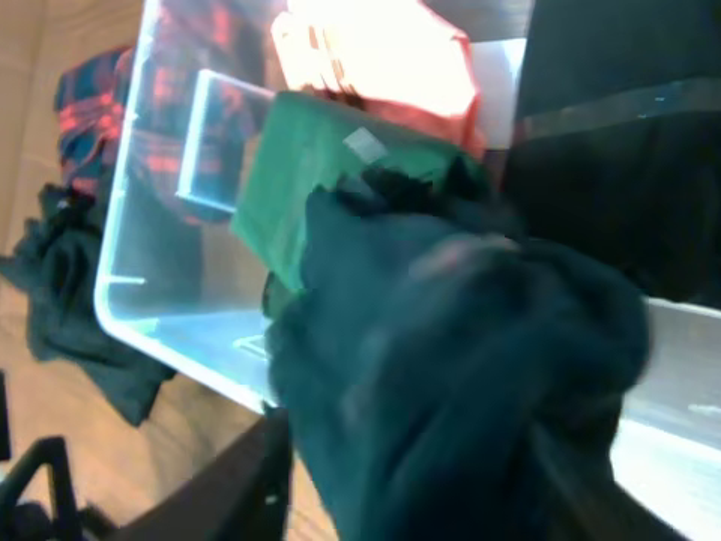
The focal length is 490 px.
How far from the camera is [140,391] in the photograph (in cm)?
50.5

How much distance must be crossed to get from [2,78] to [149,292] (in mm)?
645

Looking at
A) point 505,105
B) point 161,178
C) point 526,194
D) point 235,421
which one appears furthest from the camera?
point 235,421

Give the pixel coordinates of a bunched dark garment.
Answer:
(452,346)

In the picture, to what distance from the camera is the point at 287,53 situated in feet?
1.101

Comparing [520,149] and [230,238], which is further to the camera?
[230,238]

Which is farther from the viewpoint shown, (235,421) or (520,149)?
(235,421)

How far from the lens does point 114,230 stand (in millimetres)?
324

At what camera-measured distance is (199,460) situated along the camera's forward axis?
473 mm

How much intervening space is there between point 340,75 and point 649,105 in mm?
173

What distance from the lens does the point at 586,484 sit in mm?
67

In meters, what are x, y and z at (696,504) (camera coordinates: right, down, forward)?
(0.168, 0.117, 0.228)

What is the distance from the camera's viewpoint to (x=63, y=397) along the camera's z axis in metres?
0.647

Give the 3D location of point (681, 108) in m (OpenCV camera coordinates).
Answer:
(0.130, -0.066, 0.185)

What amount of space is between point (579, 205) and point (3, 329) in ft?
2.810

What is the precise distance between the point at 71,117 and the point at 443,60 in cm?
49.3

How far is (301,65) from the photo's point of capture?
1.065 feet

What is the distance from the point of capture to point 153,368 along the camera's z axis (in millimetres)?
477
